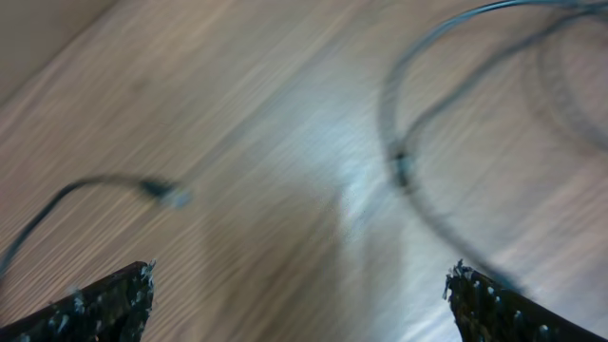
* **proximity winner the spot at pixel (341, 44) vs the spot at pixel (60, 315):** the spot at pixel (60, 315)
* **the spot at pixel (192, 207) camera depth:** 25.5 cm
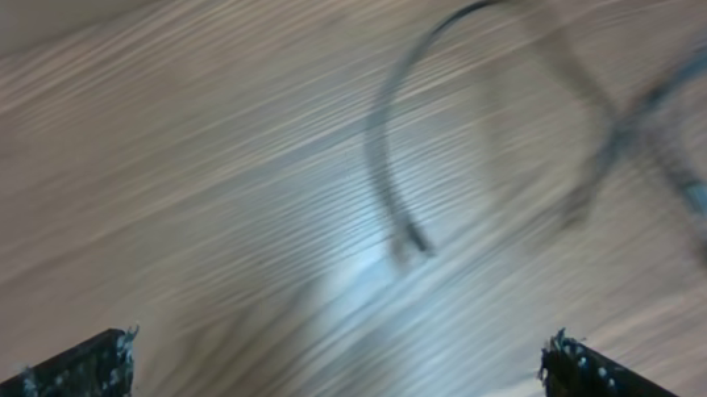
* **proximity winner the spot at pixel (285, 189) vs the spot at pixel (662, 38):** the spot at pixel (285, 189)
* **the spot at pixel (315, 13) camera depth:** 34.5 cm
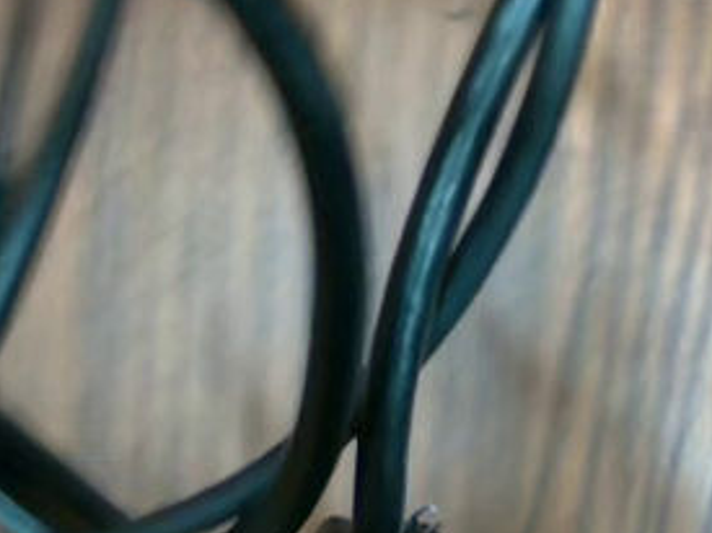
* **the spot at pixel (640, 322) camera depth:** 17.4 cm
